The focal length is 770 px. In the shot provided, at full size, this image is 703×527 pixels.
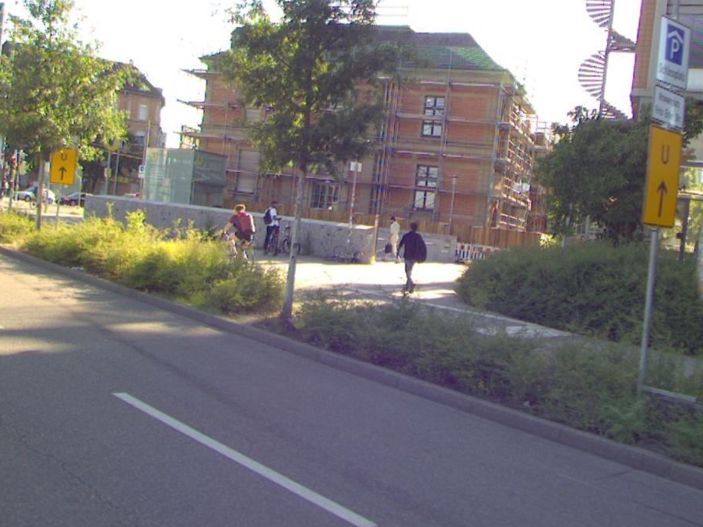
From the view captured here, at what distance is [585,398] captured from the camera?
23.7 feet

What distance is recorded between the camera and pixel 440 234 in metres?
41.7

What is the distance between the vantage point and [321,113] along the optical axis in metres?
10.9

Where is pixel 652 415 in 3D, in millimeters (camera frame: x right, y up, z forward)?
(2669, -1295, 6783)

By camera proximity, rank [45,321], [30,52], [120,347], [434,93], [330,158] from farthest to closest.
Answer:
[434,93]
[30,52]
[330,158]
[45,321]
[120,347]

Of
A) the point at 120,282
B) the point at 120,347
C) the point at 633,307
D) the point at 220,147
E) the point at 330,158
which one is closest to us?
the point at 120,347

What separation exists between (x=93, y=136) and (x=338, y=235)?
1019 centimetres

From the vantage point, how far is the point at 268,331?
10.5m

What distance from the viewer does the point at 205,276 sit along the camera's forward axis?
12419mm

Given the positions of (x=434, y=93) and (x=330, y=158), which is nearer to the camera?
(x=330, y=158)

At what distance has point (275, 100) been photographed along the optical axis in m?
11.5

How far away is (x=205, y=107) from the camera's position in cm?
5131

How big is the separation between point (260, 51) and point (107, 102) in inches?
416

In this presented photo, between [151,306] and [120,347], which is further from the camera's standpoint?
[151,306]

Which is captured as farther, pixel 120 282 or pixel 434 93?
pixel 434 93

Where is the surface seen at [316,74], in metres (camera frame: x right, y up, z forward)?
(-0.51, 2.72, 11.39)

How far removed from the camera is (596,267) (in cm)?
1406

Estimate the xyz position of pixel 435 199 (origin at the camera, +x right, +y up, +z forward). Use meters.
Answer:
(5.02, 3.70, 45.69)

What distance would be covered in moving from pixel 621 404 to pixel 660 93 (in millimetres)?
2763

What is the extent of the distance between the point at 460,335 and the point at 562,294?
6.14m

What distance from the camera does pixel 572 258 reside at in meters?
14.5

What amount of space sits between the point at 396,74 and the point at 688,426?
6223 mm

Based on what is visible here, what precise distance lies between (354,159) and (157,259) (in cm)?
405
